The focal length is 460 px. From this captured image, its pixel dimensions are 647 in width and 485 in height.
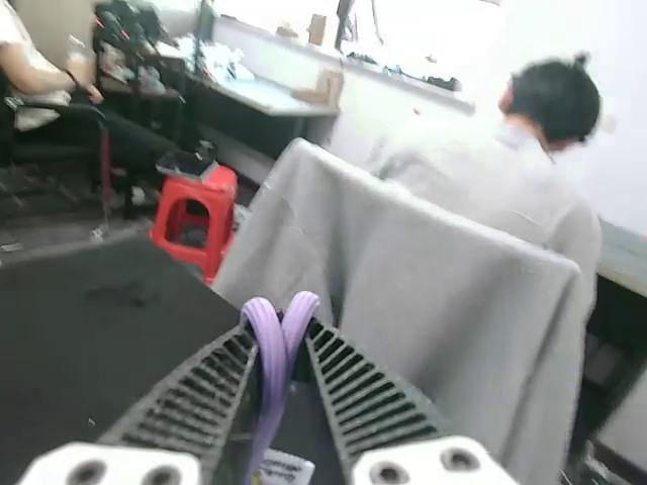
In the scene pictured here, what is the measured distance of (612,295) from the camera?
4.960 ft

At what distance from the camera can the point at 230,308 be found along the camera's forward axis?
70.5 cm

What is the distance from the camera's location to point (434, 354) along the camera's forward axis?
66.2cm

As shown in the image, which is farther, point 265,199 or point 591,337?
point 591,337

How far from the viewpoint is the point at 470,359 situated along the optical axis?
65.7 centimetres

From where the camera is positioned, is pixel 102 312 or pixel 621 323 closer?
pixel 102 312

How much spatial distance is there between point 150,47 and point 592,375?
2136 mm

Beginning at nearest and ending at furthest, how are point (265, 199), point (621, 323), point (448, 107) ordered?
point (265, 199) < point (621, 323) < point (448, 107)

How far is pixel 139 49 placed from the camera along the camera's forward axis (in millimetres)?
1941

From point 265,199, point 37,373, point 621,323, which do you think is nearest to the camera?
point 37,373

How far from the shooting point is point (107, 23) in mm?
1871

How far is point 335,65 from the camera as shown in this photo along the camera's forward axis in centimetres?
253.5

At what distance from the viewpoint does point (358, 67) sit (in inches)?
96.59

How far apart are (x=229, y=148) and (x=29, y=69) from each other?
1.17 meters

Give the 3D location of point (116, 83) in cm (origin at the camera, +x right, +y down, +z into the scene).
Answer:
(-83.7, -64.6, 191.7)

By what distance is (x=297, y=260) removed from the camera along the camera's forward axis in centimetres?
73.1

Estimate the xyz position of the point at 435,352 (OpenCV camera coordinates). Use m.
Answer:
(0.170, 0.165, 0.660)

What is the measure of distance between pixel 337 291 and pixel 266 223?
0.16 m

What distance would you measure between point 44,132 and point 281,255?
1458 mm

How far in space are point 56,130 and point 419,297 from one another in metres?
1.67

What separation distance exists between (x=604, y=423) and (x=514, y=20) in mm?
1595

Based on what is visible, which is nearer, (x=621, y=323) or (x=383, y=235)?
(x=383, y=235)

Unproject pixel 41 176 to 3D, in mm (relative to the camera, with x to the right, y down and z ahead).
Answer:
(-1254, -282, 2092)
